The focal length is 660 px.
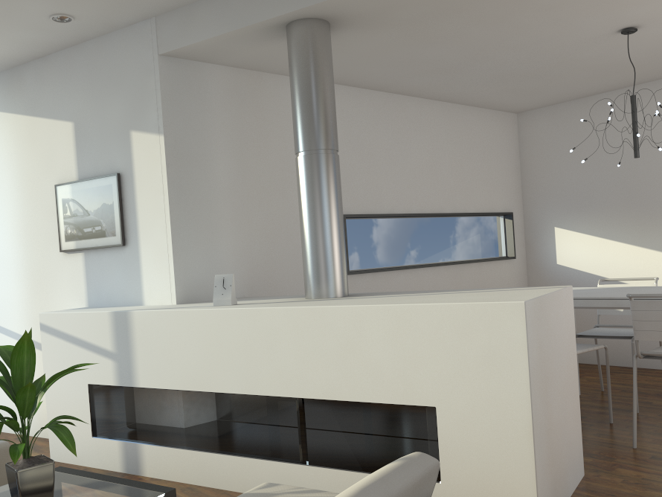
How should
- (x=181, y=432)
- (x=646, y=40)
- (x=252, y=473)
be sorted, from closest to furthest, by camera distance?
(x=252, y=473)
(x=181, y=432)
(x=646, y=40)

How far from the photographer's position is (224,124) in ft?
12.7

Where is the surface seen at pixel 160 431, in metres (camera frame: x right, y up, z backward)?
(-0.85, -0.91, -3.26)

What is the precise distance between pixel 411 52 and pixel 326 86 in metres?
0.89

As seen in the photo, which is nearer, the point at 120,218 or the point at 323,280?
the point at 323,280

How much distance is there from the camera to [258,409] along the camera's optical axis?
2.93 meters

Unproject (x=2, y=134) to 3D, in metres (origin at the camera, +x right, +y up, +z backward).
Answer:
(-2.17, 0.75, -4.37)

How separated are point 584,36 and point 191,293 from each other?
267 centimetres

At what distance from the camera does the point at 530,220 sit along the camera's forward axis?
5847 millimetres

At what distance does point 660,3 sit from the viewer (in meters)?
3.36

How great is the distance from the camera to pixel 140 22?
366 centimetres

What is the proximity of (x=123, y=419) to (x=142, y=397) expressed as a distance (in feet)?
0.66

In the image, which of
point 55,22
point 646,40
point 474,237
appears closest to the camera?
point 55,22

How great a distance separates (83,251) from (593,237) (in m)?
3.93

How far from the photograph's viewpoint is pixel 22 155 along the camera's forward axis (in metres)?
4.26

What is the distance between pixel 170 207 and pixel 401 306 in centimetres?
163

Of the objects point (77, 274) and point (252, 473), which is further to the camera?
point (77, 274)

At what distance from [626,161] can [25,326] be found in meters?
4.58

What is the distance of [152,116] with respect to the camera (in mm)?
3631

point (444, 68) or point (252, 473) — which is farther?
point (444, 68)

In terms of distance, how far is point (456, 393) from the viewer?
7.92 ft

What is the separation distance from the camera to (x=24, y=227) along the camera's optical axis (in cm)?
428

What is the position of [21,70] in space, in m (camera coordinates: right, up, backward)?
(-1.97, 1.13, -4.24)
